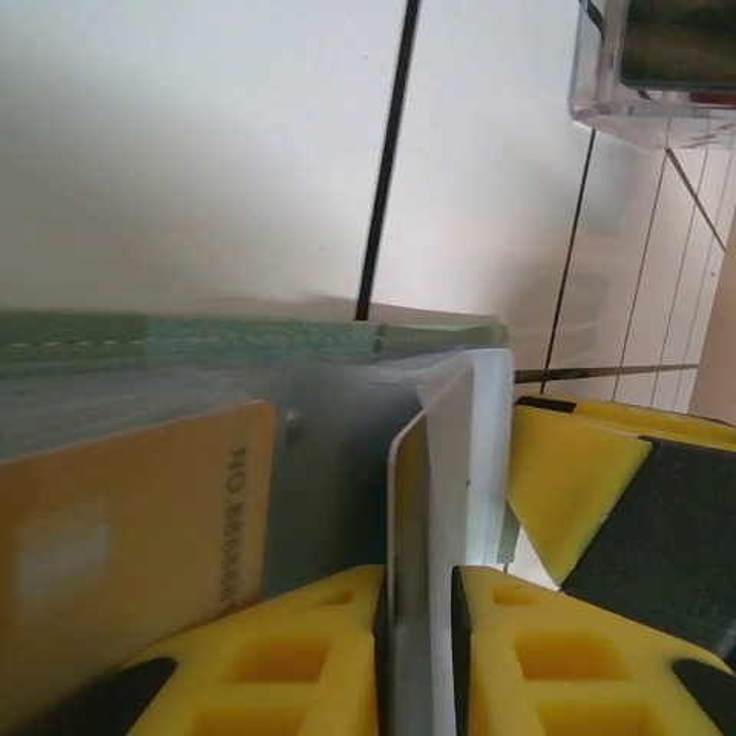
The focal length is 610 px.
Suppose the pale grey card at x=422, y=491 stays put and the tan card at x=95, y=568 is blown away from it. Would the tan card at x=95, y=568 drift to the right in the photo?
no
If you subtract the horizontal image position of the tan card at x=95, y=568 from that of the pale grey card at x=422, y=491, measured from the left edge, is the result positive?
yes
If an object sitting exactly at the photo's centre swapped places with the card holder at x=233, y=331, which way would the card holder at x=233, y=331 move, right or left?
right
